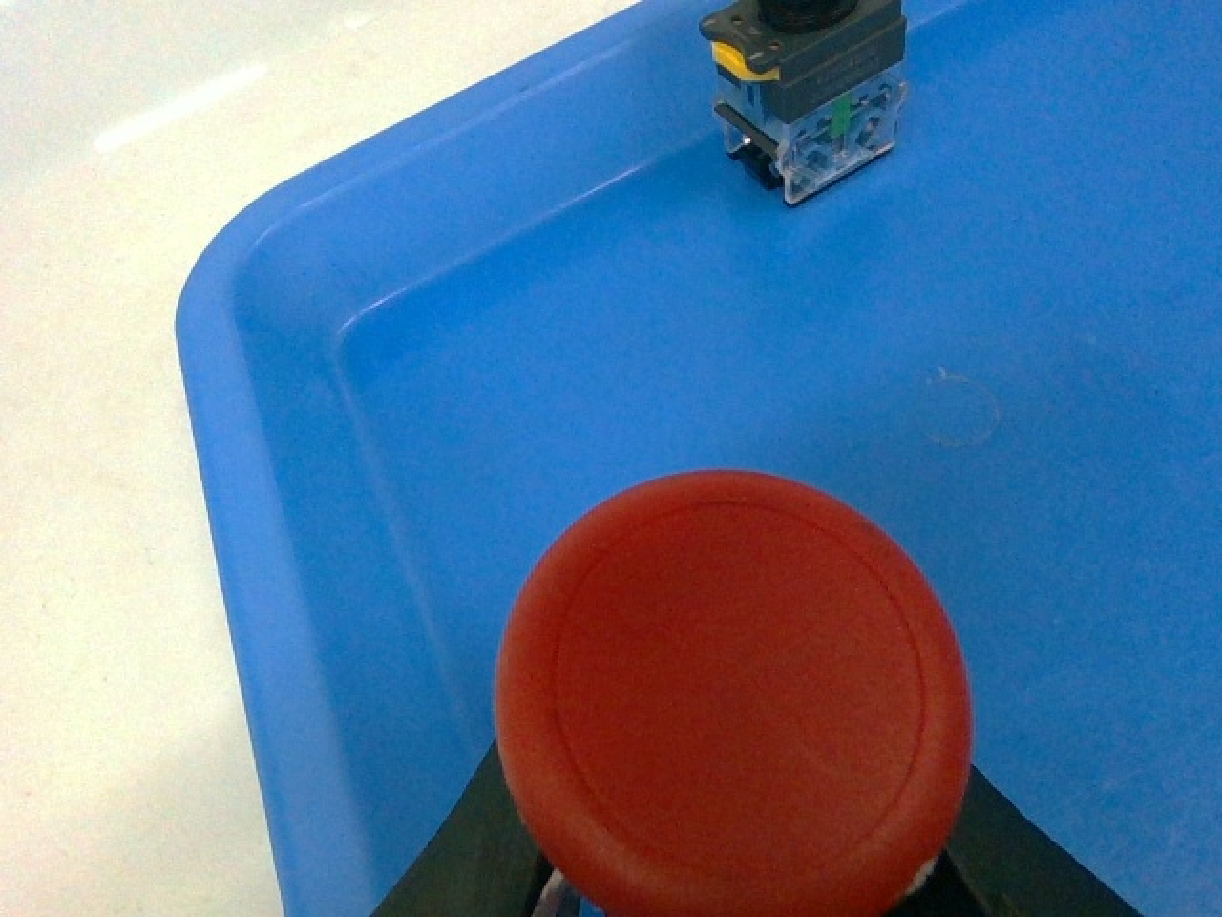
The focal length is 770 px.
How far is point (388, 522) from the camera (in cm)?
16.7
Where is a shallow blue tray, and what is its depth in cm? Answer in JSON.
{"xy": [531, 304], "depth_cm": 19.2}
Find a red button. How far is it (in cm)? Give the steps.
Position in the image: (736, 715)
Edges: (497, 694), (967, 694)
Apparent size = 967 − 497 = 470 px
Physical size ≈ 3.8 cm
Depth = focal length × physical size ÷ apparent size = 770 × 3.8 ÷ 470 = 6.2 cm
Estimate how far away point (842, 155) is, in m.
0.183
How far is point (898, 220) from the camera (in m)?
0.180
